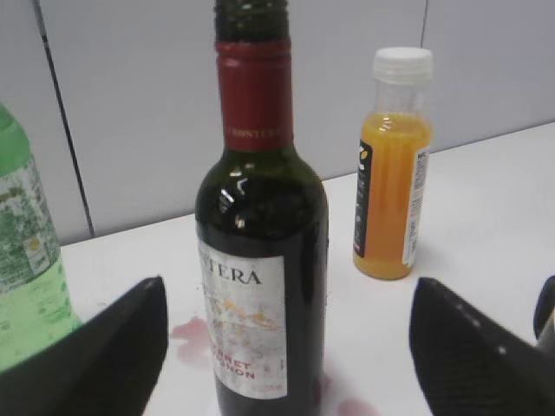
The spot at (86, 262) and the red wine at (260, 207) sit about 0.296 m from each other.
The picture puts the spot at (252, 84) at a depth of 0.170 m.
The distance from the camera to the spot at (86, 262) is 0.412 m.
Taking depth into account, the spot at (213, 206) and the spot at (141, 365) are 0.097 m apart.
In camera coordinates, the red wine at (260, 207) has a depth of 0.183 m.
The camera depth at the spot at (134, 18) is 0.378 m.
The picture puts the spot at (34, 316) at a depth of 0.264 m.
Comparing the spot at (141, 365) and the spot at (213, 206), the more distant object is the spot at (213, 206).
